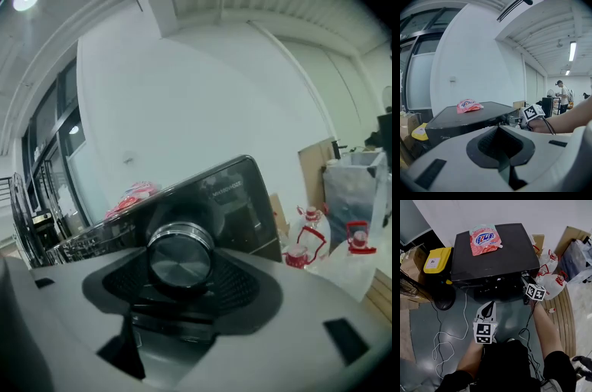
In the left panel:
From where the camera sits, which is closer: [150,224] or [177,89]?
[150,224]

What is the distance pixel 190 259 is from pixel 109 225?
8.7 cm

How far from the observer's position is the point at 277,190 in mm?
843

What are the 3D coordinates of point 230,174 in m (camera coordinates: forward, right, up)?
(0.106, 0.032, 0.020)

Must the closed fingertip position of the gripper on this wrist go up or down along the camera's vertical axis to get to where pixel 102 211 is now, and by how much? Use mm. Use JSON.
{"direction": "down", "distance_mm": 176}

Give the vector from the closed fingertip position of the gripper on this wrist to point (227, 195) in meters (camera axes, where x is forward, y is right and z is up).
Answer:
(0.006, 0.051, 0.052)

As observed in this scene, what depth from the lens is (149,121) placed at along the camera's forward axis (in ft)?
2.49

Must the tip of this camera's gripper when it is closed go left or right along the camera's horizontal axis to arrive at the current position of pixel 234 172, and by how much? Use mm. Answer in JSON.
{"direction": "right", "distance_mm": 56}

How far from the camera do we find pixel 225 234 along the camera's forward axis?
0.339 ft

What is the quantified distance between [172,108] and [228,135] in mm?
469

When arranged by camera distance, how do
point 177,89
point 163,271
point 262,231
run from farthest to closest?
point 177,89
point 262,231
point 163,271

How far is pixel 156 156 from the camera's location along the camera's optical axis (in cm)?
81.8

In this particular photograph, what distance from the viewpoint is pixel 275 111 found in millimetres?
721

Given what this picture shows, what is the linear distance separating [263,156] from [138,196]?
2.914ft

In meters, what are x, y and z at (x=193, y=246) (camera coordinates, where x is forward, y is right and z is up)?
(0.087, -0.001, -0.040)

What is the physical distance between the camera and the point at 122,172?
84.6 cm

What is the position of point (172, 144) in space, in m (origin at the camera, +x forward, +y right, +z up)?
(0.798, -0.168, 0.385)

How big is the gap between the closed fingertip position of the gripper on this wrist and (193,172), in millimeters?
768

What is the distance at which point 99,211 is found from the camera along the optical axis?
129.2 cm

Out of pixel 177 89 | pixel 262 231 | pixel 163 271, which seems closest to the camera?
pixel 163 271

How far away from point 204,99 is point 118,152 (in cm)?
82.2

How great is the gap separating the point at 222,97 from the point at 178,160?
59.8 cm

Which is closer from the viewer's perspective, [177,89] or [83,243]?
[83,243]

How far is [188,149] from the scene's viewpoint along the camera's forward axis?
0.81m

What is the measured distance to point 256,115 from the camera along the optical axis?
73.8 centimetres

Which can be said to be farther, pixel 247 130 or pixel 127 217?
pixel 247 130

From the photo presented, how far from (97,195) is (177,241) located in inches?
69.17
